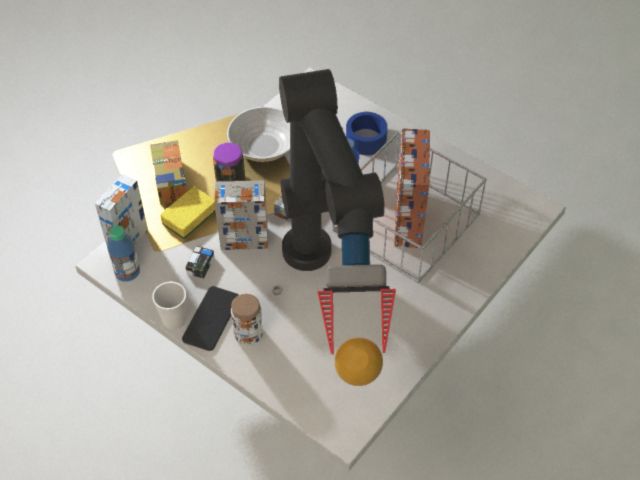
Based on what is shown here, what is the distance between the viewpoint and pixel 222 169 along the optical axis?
2.231 metres

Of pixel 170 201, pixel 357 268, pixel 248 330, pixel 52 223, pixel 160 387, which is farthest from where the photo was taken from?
pixel 52 223

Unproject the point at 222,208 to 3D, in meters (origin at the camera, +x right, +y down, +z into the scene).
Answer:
(-0.205, -0.066, 2.078)

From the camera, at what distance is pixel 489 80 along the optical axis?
11.570 ft

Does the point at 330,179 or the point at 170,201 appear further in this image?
the point at 170,201

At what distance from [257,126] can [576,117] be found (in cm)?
145.0

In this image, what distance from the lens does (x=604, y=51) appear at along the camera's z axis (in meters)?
3.620

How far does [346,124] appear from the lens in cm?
236.5

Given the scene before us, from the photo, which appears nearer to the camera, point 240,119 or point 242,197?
point 242,197

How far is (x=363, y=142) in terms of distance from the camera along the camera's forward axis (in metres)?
2.335

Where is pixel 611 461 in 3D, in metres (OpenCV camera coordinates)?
(0.773, 0.587, 2.624)

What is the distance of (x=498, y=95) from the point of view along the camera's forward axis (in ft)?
11.415

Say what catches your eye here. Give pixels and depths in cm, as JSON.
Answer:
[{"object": "jar", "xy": [247, 319], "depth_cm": 196.5}]

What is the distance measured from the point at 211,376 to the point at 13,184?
0.998 m

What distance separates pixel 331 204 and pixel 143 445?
3.867 feet

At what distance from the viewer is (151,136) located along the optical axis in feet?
11.020

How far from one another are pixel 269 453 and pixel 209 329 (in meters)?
0.705

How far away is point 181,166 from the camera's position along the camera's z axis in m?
2.246
